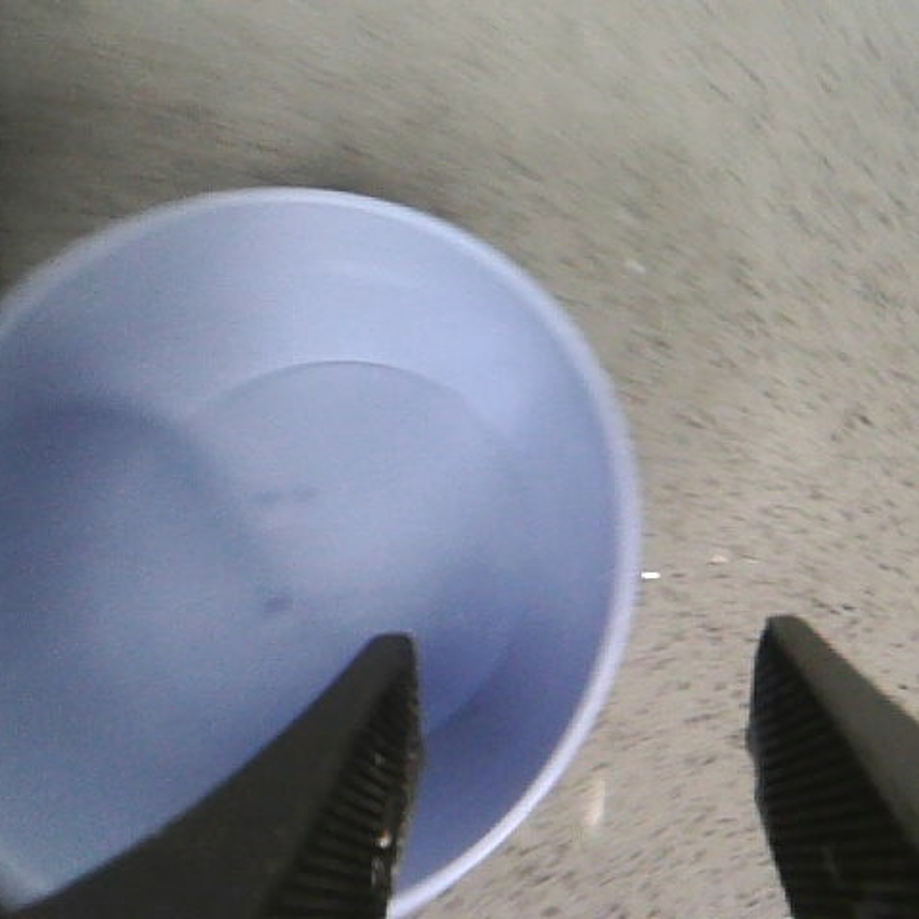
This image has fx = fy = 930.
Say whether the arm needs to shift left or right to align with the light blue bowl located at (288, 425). Left.
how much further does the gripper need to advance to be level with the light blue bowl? Approx. 5.6 in.
